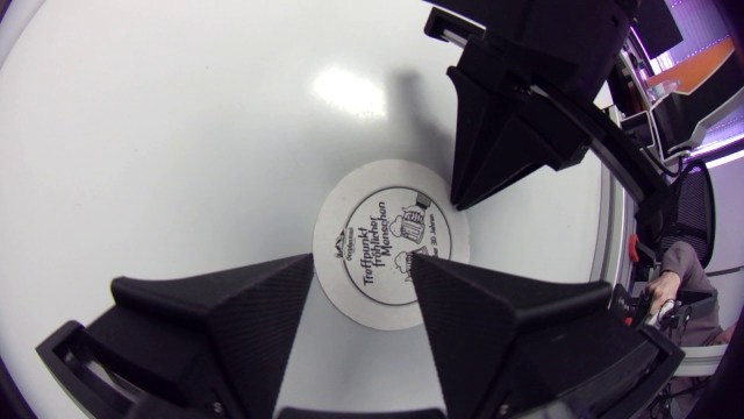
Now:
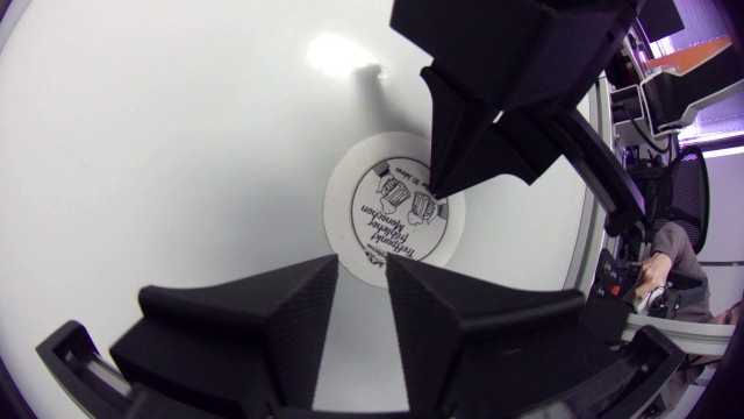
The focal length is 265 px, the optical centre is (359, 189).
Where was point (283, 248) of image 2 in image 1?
hidden
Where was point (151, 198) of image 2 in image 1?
[146, 247]
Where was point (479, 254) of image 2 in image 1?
hidden
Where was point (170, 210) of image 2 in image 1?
[166, 262]
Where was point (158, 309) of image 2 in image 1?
on the gripper
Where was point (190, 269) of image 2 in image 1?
hidden
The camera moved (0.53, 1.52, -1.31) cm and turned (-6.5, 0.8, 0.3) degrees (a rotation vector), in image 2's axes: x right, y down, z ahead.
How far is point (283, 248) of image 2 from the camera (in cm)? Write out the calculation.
Match in image 1: hidden, so can't triangulate
Depth by eye ~ 14.7 cm
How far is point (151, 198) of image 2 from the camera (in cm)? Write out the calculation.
Match in image 1: (146, 247)
Lens distortion: too large to triangulate
Depth by eye ~ 12.5 cm
